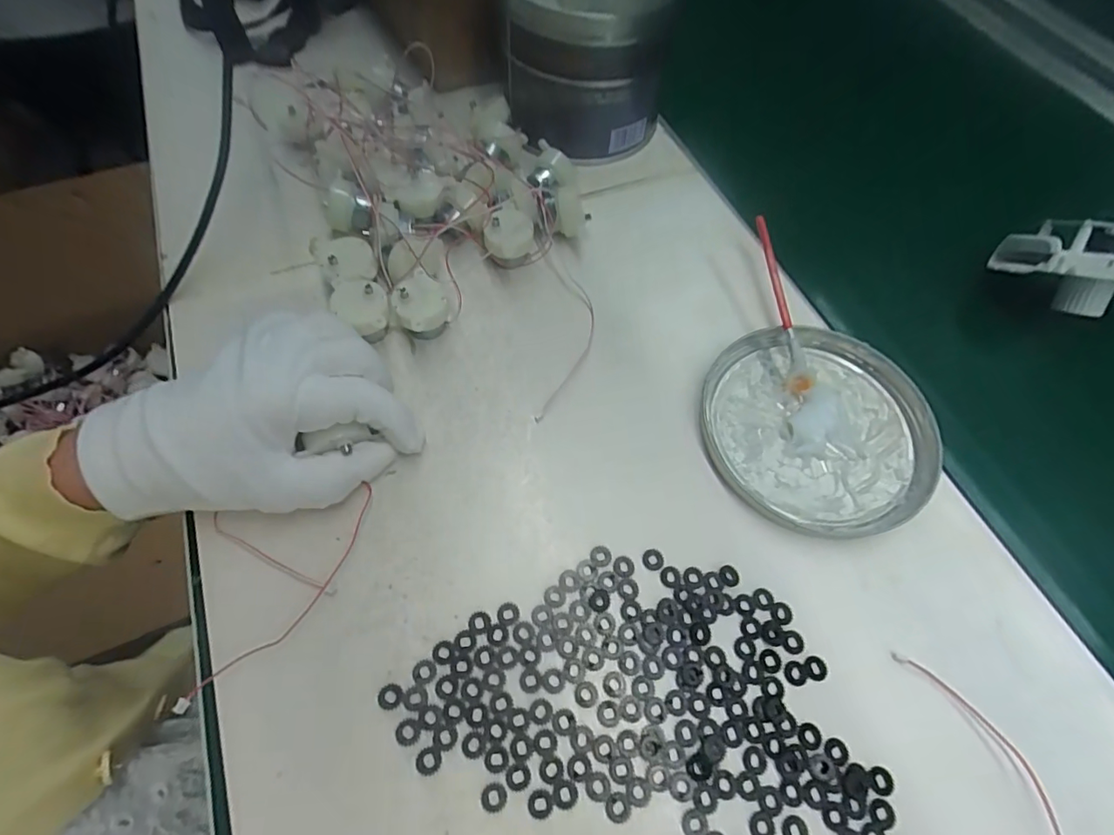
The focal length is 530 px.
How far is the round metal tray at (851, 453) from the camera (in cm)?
30.8
